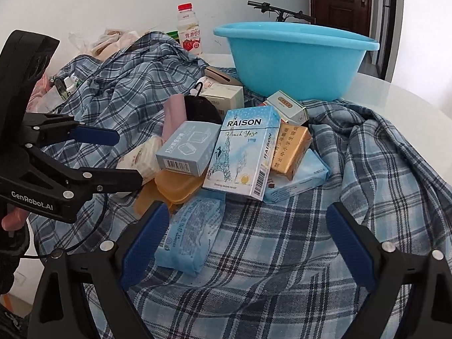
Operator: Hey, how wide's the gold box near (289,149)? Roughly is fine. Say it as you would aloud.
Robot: twenty-nine millimetres
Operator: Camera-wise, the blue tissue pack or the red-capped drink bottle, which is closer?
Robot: the blue tissue pack
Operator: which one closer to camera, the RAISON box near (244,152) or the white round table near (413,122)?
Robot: the RAISON box
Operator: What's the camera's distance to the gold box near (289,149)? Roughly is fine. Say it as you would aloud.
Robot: one hundred eighty-five millimetres
